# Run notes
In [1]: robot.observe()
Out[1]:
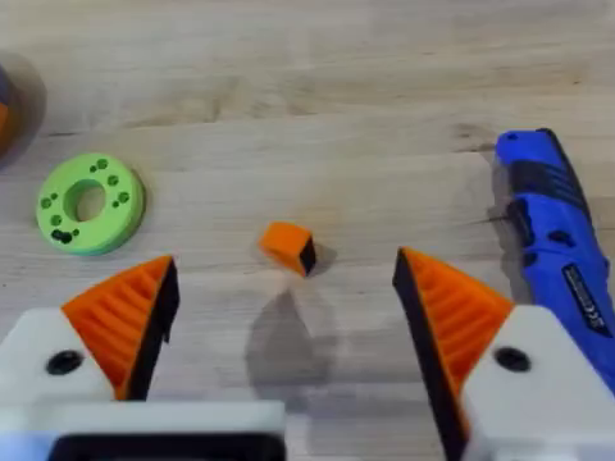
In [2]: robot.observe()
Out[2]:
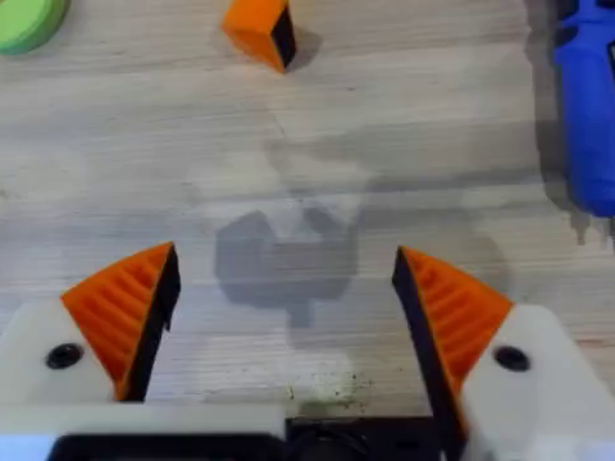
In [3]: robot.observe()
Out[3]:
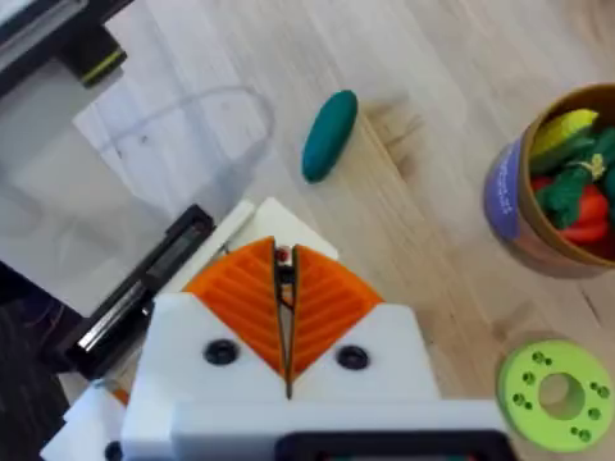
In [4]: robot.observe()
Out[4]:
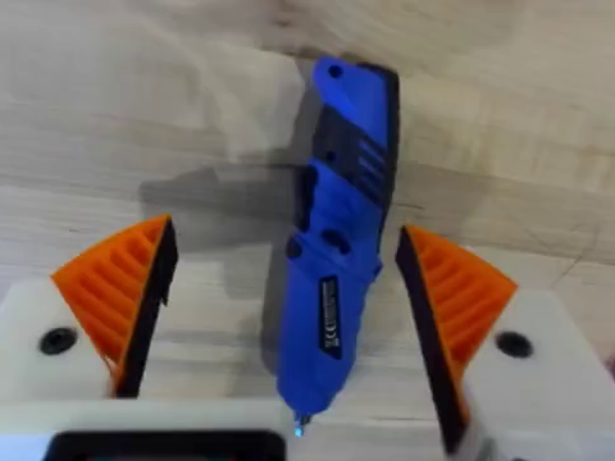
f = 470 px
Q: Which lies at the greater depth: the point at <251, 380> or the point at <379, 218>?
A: point at <251, 380>
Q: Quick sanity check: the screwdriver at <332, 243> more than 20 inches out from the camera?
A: No
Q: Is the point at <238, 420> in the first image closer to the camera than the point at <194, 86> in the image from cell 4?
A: Yes
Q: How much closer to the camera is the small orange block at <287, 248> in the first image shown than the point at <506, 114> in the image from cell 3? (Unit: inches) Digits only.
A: 6.0
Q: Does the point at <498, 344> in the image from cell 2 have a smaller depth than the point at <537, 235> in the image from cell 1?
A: Yes
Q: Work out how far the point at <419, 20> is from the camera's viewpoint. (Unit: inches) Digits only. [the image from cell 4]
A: 10.1
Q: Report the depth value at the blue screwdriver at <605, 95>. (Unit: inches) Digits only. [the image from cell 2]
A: 10.2
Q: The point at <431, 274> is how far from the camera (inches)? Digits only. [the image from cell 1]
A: 6.4
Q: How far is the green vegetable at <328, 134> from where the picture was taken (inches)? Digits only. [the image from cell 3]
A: 16.3
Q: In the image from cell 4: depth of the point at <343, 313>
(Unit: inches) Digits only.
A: 10.0
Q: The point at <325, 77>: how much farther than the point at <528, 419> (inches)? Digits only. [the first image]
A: 12.4
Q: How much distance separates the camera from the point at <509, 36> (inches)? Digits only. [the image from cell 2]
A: 11.6
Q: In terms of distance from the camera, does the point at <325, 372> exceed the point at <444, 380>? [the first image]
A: Yes
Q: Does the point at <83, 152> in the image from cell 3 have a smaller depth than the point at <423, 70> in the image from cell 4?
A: Yes
